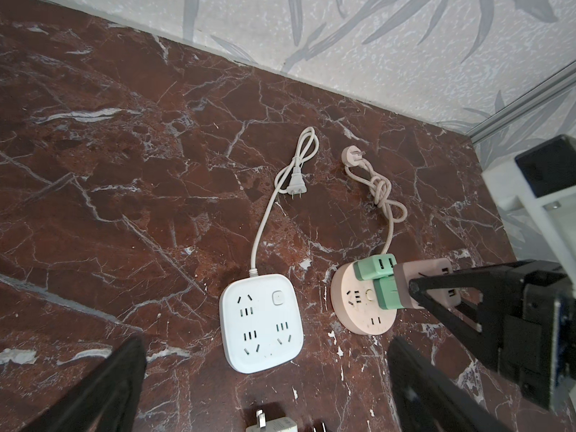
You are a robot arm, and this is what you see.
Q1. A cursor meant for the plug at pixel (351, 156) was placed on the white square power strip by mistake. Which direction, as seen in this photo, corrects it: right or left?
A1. Right.

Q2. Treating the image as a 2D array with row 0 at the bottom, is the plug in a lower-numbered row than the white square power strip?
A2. No.

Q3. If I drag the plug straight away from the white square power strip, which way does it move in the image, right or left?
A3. Right.

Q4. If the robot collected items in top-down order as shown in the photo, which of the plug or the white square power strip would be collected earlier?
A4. The plug.

